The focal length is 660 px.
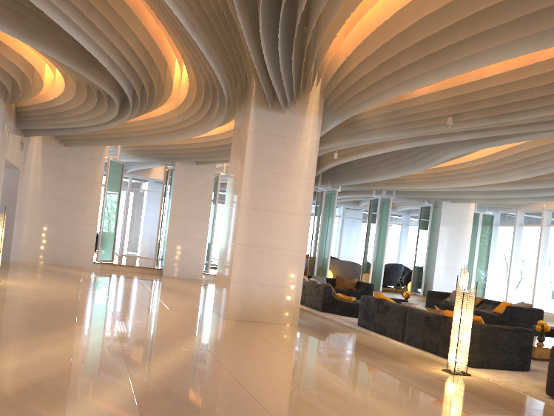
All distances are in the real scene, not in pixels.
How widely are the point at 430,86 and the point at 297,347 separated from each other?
4.60m

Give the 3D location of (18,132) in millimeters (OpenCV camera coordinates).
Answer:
(-6714, -1958, 17060)

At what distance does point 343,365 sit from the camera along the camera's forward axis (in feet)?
24.8

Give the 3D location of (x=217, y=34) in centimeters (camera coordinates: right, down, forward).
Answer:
(-74, -214, 824)

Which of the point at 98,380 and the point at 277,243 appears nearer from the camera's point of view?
the point at 98,380

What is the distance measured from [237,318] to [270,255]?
1182mm

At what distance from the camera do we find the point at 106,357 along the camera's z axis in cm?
639

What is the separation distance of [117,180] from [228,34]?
42.2ft

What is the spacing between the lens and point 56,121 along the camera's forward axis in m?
15.6

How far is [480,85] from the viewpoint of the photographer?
31.1 ft

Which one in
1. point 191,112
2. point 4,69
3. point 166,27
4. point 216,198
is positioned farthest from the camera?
point 216,198

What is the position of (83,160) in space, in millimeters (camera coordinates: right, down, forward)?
(-5795, -1419, 19645)

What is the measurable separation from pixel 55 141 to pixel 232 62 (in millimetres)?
11756

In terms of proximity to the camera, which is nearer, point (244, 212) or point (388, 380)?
point (388, 380)

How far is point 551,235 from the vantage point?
69.2 ft

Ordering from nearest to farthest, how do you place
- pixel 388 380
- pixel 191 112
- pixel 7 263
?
1. pixel 388 380
2. pixel 191 112
3. pixel 7 263

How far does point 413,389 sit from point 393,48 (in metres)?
4.08

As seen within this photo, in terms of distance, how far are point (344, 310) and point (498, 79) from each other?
20.1 feet

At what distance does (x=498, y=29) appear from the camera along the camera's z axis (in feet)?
22.5

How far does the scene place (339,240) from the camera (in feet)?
96.9

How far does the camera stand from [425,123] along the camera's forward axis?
11.1 metres

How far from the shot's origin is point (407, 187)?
787 inches

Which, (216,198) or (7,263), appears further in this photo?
(216,198)
